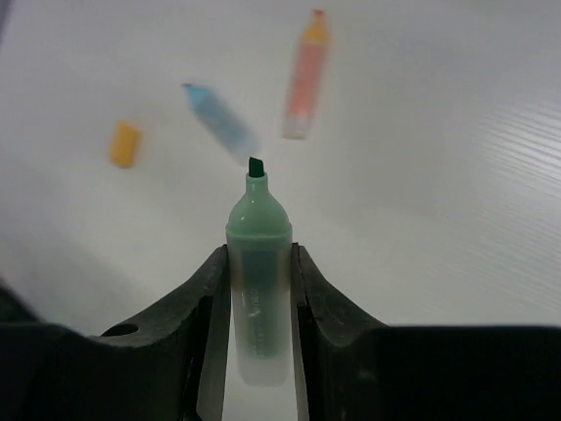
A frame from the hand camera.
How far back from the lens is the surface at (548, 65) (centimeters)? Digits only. 24.6
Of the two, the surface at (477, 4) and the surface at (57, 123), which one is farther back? surface at (57, 123)
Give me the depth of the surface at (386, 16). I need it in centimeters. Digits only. 28.7
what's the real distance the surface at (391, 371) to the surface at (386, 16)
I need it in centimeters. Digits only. 30.8
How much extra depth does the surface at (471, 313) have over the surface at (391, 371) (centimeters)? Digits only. 22.6
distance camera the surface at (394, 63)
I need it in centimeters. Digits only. 28.3
